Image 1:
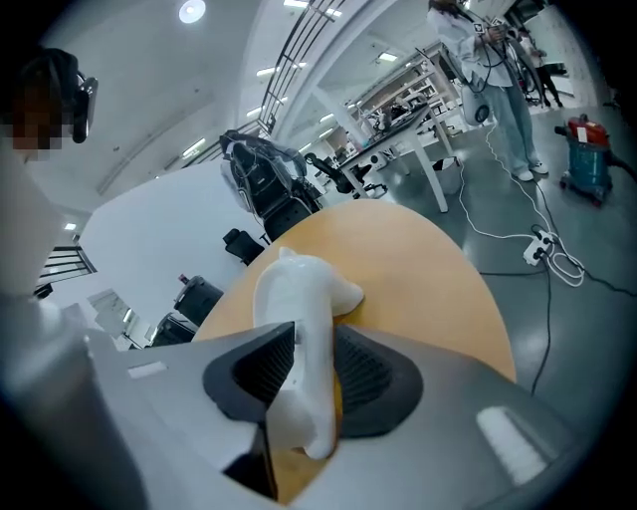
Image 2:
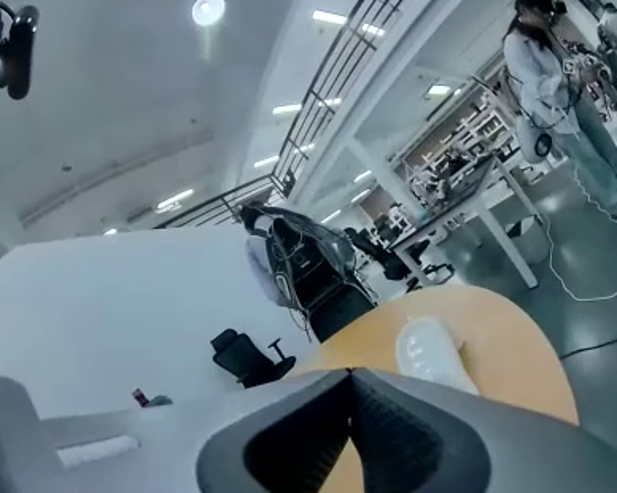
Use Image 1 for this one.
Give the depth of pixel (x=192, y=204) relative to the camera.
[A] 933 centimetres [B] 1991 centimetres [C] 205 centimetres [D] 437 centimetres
[C]
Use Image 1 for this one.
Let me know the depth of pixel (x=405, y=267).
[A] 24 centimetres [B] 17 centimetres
[B]
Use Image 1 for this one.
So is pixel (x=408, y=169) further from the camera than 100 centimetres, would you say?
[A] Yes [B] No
[A]
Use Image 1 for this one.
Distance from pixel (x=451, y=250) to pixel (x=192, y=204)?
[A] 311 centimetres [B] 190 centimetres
[A]
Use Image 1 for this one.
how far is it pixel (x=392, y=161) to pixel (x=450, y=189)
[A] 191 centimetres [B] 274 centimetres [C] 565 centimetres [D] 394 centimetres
[A]
